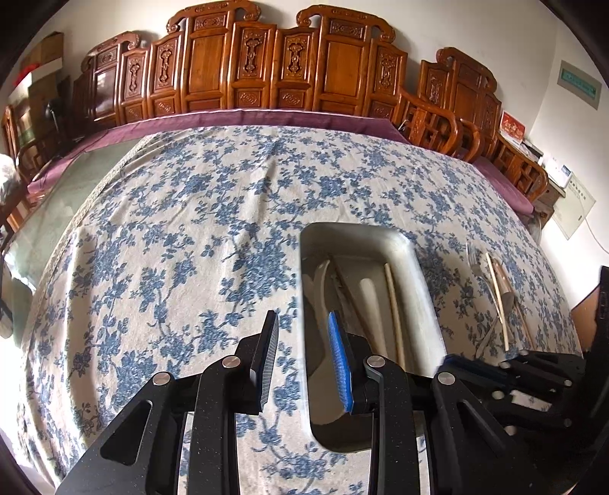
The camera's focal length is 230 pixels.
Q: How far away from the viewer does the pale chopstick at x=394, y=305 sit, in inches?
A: 9.5
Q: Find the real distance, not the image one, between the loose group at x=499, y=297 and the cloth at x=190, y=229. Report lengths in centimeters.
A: 45.8
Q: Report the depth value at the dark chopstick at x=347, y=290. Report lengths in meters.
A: 0.252
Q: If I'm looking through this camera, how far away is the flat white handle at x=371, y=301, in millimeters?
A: 246
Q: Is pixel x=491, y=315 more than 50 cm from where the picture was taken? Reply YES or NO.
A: NO
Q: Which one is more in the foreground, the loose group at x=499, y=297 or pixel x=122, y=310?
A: pixel x=122, y=310
